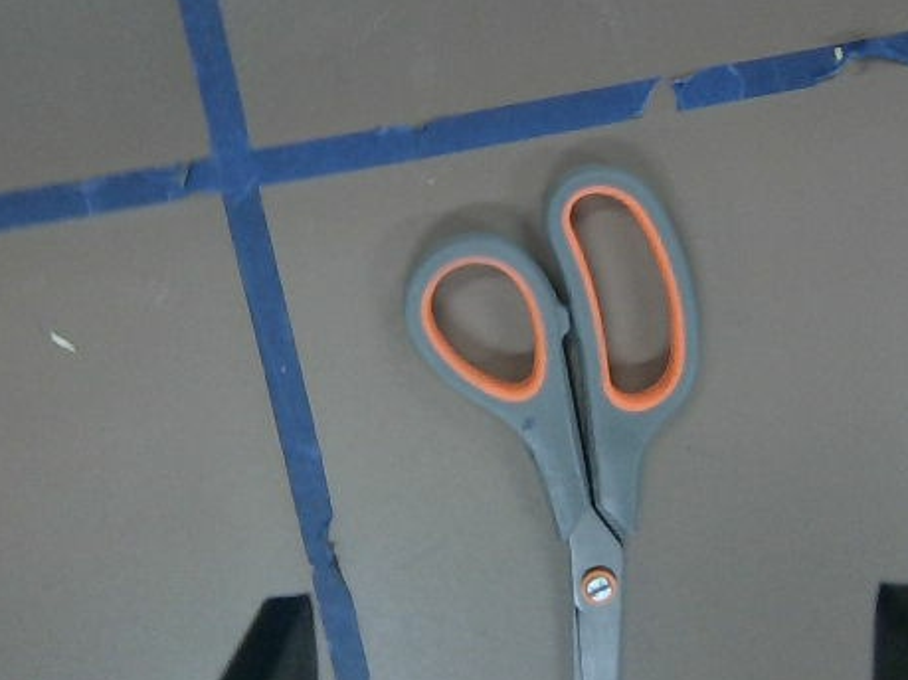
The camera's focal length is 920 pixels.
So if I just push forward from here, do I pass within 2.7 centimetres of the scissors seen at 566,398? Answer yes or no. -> Yes.
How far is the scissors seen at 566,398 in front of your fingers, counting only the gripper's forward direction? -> 9.8 centimetres.
